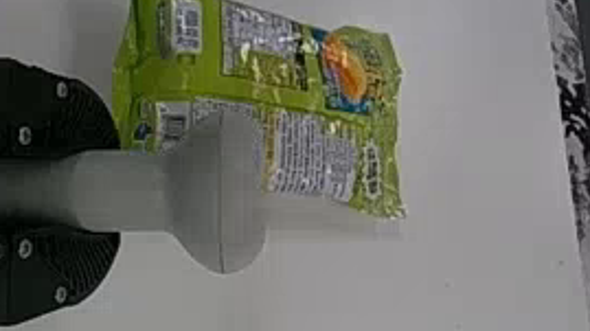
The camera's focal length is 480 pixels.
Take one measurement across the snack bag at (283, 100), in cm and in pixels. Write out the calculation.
Real size ≈ 22.4 cm
Edges: (119, 51), (394, 133)
Size in the image = √((394 − 119)² + (133 − 51)²) = 287 px
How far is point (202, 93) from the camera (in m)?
0.30
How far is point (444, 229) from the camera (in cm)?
43.5
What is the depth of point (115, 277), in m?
0.30
